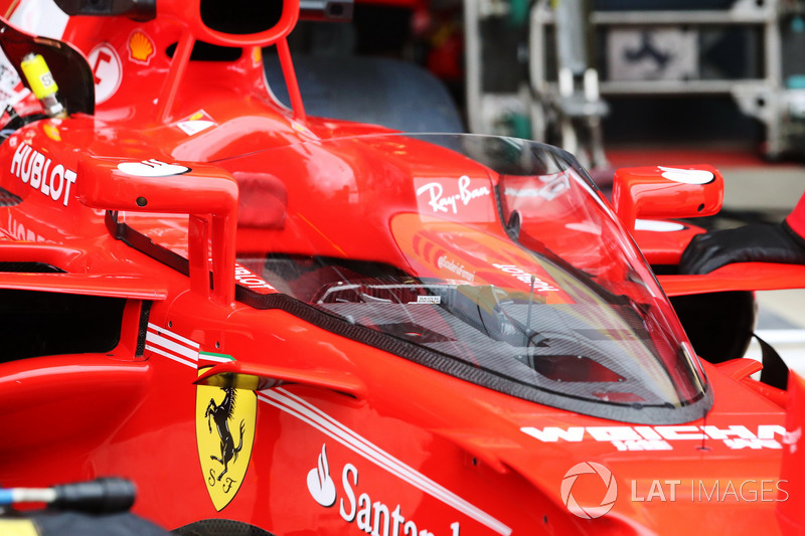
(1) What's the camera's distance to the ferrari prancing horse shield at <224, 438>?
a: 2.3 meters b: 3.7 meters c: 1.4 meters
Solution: a: 2.3 meters
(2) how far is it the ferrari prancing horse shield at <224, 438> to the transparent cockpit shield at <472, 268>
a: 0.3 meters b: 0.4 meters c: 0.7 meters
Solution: b: 0.4 meters
